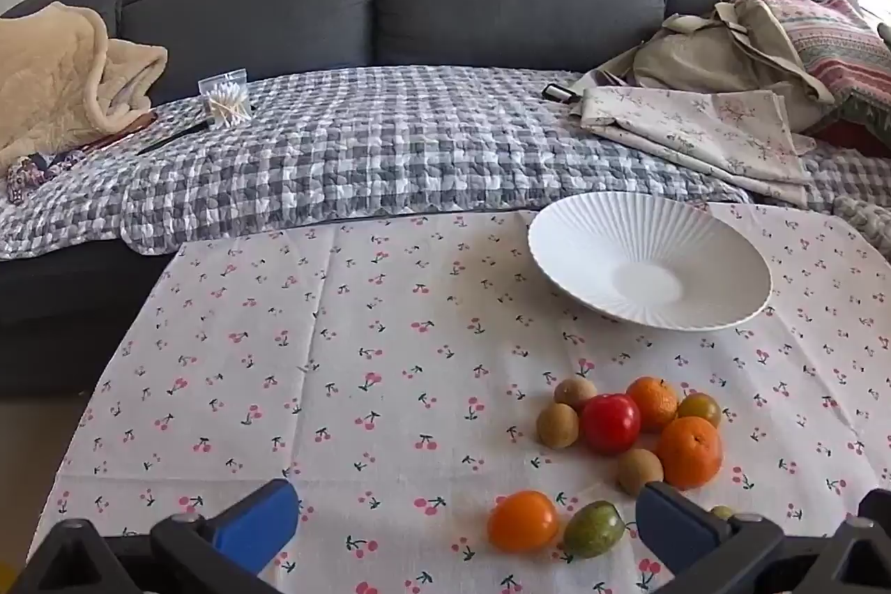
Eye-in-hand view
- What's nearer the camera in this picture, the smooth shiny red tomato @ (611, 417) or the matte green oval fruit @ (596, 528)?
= matte green oval fruit
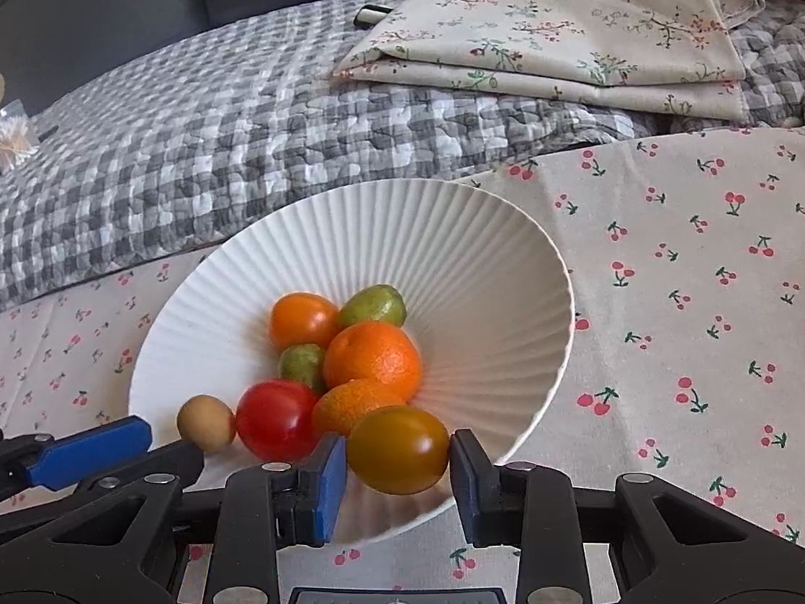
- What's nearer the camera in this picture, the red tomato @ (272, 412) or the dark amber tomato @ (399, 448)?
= dark amber tomato
